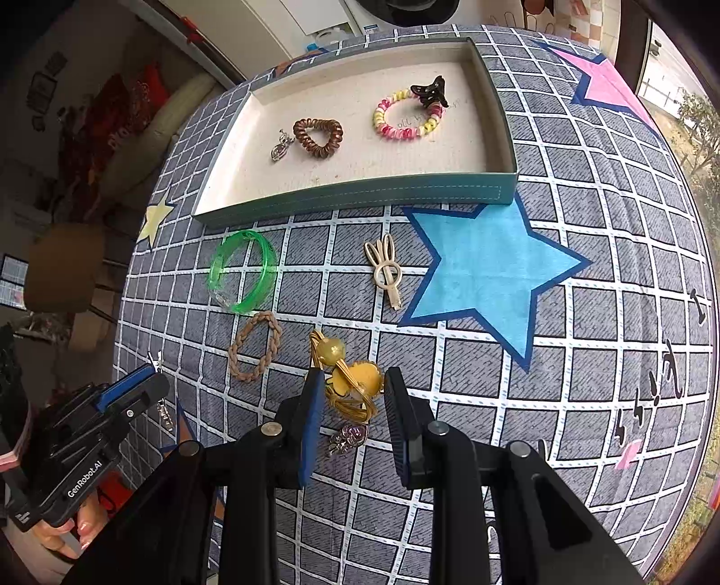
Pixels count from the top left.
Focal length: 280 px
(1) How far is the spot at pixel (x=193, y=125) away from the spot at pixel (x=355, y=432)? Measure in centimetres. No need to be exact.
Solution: 59 centimetres
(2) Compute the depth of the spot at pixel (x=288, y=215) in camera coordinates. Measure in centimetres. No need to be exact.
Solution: 23 centimetres
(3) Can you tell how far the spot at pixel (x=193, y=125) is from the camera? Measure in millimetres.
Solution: 396 millimetres
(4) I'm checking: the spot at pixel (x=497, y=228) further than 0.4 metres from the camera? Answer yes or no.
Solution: no
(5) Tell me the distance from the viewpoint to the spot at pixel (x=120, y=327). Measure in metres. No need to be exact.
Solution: 0.35 metres
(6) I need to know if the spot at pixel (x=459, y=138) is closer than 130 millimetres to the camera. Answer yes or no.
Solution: no
